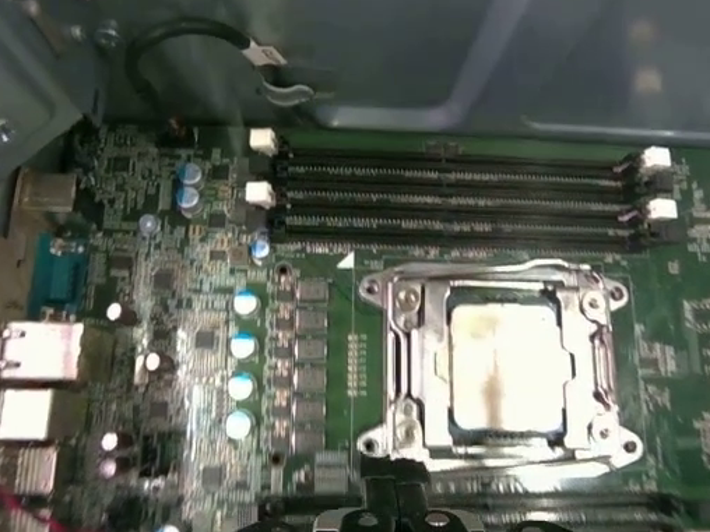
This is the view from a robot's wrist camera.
Query: Say the depth of the green circuit board at (194, 349). I need it in centimeters. A rough figure will do. Just the number.
Result: 20
Query: Camera-wise, pixel (601, 126) or pixel (189, 455), which is closer?
Result: pixel (189, 455)
Query: Please identify which of pixel (570, 24) and pixel (608, 76) is nearest the camera.
Result: pixel (570, 24)
